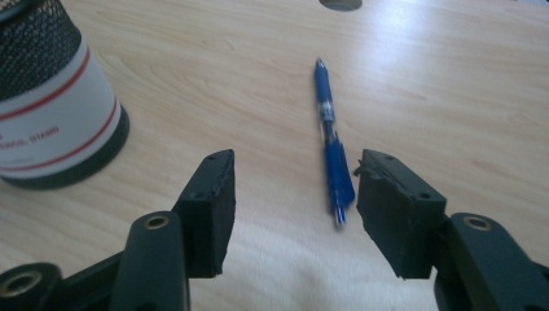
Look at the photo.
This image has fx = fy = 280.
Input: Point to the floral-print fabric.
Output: floral-print fabric not found
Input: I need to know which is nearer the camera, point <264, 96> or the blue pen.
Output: blue pen
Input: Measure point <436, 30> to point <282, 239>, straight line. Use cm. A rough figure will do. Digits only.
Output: 27
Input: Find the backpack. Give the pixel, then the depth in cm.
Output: backpack not found
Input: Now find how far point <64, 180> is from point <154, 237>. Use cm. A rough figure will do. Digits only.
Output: 15
